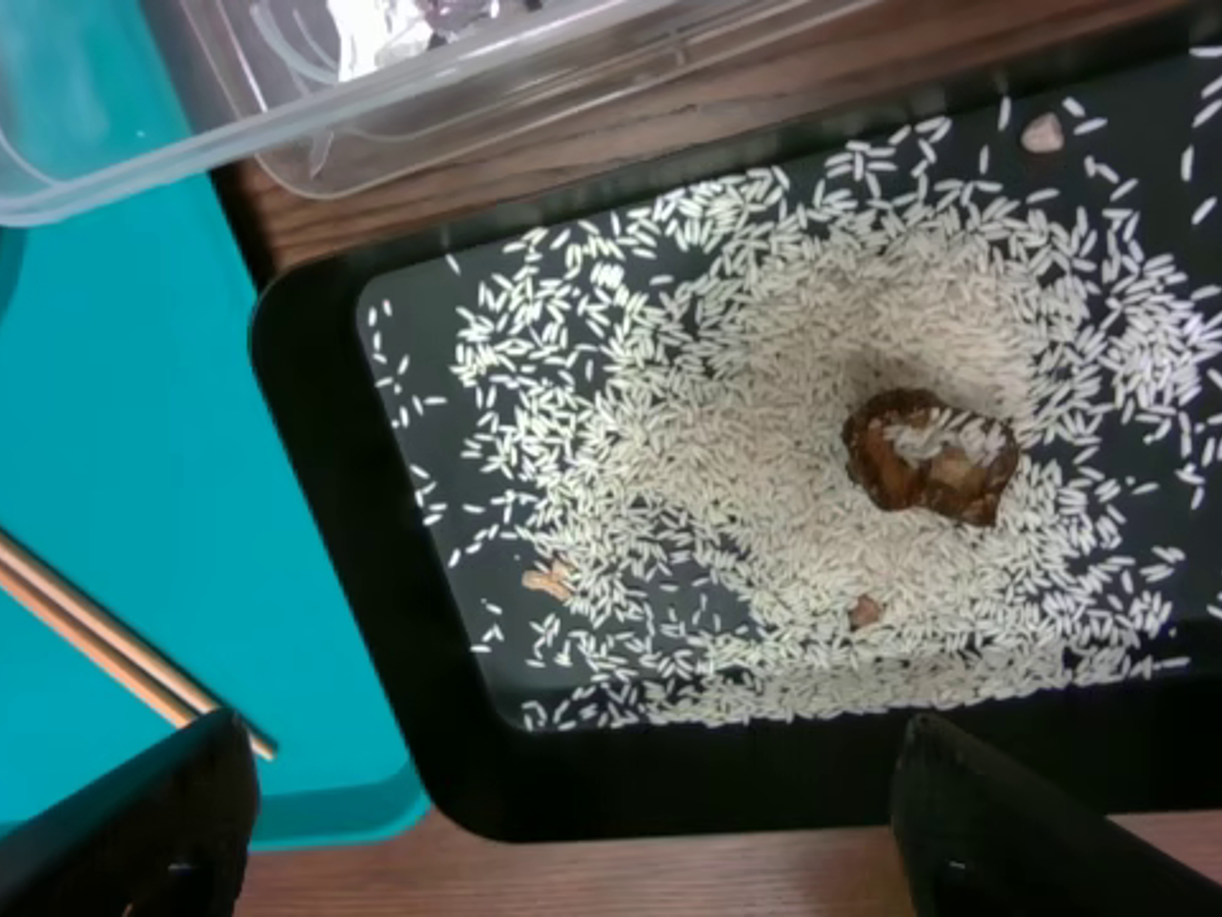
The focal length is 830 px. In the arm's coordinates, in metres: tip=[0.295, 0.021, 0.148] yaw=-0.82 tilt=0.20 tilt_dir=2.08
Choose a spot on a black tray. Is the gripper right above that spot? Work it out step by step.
Black tray: at (1197, 742)
Where the gripper would land: (676, 382)
Gap right in the image: about 0.150 m
Gap up in the image: about -0.089 m
Image right, in the arm's axes = (cos(yaw), sin(yaw)) = (cos(-0.82), sin(-0.82)) = (0.682, -0.731)
Image up, in the arm's axes = (-sin(yaw), cos(yaw)) = (0.731, 0.682)
Move = gap right * image right + gap up * image up = 0.150 * (0.682, -0.731) + (-0.089) * (0.731, 0.682) = (0.037, -0.170) m
New position = tip + move = (0.295, 0.021) + (0.037, -0.170) = (0.332, -0.149) m
Length of the move = sqrt(0.037^2 + (-0.170)^2) = 0.174 m
Lined up (within 0.02 m)? 0.174 >= 0.02, so no
